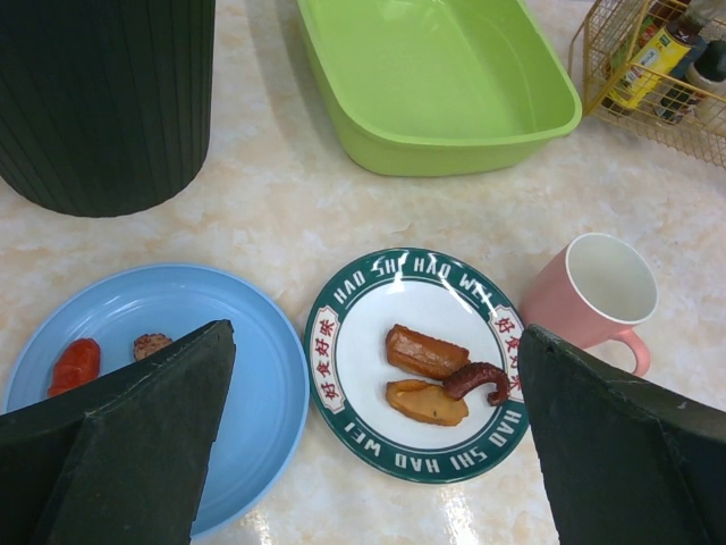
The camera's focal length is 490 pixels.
Prompt: If every pixel's x were replaced by width minus x, which side would the blue plate located at [126, 298] land on, right or left?
Response: right

Prompt: To get the blue plate located at [126, 298] more centred, should the arm rotate the camera a bit right?
Response: no

